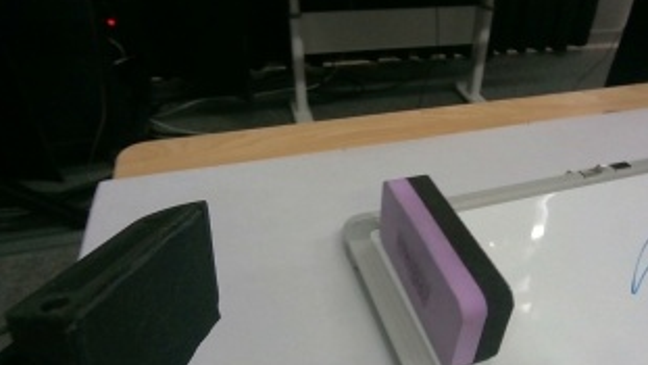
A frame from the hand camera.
[request] If an object sitting exactly at the photo's centre swapped places with the purple-and-black eraser, which way would that object move, left or right?
[reply] right
[request] If the purple-and-black eraser were pushed directly away from the centre of the photo, which way would it move in the image, right or left?
[reply] right
